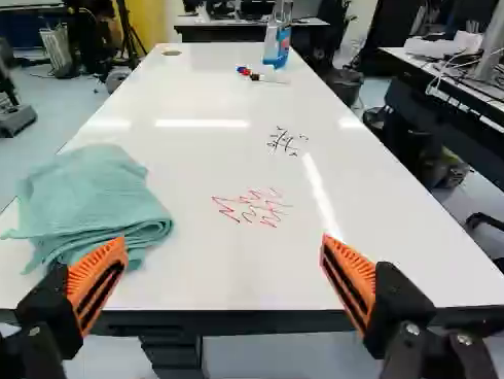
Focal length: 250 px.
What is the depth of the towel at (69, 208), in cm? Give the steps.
Physical size ≈ 16.5 cm
Edge pixels: (18, 210), (164, 206)
Size in the image = sqrt((164 - 18)^2 + (210 - 206)^2) = 146 px
Distance = focal length * physical size / size in the image = 250 * 16.5 / 146 = 28.3 cm
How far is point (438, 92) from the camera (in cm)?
76.5
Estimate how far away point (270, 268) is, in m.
0.25
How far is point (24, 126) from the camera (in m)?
2.12
